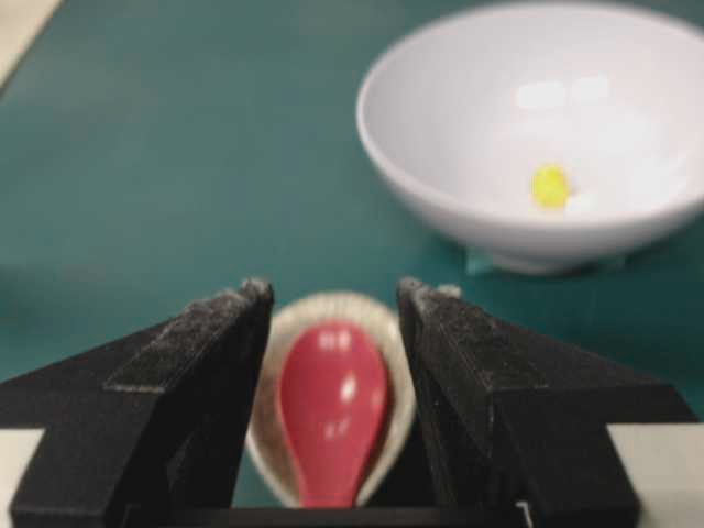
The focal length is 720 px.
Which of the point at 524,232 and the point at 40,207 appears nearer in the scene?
the point at 524,232

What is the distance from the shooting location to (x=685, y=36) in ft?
1.006

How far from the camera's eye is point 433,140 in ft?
1.099

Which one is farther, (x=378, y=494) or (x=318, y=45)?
(x=318, y=45)

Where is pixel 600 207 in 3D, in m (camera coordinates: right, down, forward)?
(0.111, -0.029, 0.314)

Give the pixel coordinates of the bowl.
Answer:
(407, 165)

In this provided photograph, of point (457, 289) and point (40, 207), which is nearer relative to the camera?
point (457, 289)

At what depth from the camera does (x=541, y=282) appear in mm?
305

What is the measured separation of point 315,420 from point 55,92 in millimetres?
326

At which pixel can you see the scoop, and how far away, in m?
(331, 402), 0.247 m

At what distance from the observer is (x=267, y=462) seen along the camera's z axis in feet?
0.785

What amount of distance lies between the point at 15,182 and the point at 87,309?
0.120 metres

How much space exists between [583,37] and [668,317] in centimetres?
14.1

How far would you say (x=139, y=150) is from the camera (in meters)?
0.407

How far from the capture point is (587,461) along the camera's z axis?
7.9 centimetres

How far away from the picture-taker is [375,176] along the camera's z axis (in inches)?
14.51

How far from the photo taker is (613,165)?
328 mm

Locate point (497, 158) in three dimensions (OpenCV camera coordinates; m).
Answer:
(0.072, -0.055, 0.341)

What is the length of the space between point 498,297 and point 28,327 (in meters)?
0.207
